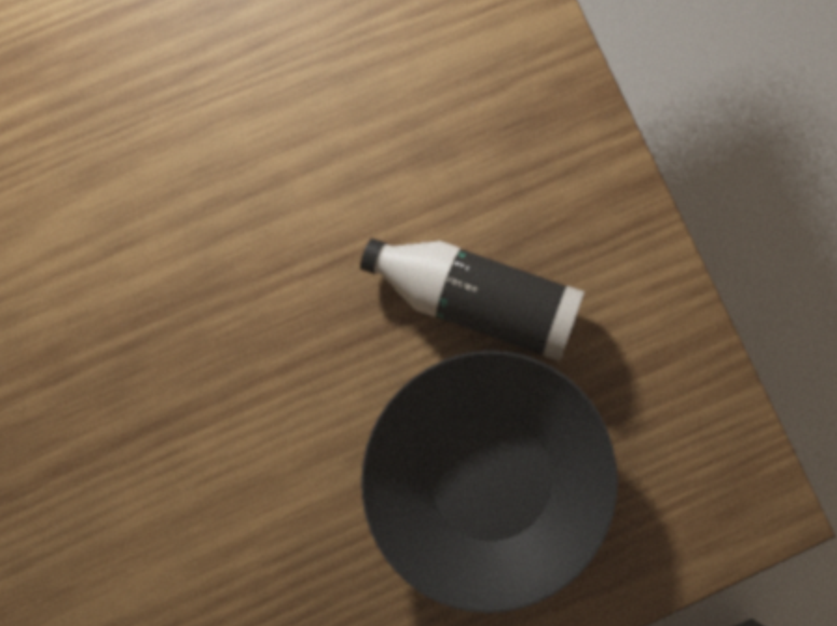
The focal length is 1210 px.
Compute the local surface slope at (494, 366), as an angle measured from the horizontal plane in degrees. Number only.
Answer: 51
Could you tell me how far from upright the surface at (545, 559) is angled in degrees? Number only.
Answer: 44
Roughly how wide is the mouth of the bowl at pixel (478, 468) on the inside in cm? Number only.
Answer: 20.5
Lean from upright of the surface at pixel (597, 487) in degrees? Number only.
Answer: 41
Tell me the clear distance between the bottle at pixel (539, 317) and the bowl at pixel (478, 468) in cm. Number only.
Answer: 1.7
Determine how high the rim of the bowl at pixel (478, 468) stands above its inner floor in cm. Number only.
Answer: 5.5
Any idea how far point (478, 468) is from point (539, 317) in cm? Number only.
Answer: 14.6
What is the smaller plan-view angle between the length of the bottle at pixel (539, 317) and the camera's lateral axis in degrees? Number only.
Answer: 21
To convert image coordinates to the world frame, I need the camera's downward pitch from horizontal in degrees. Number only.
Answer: 81
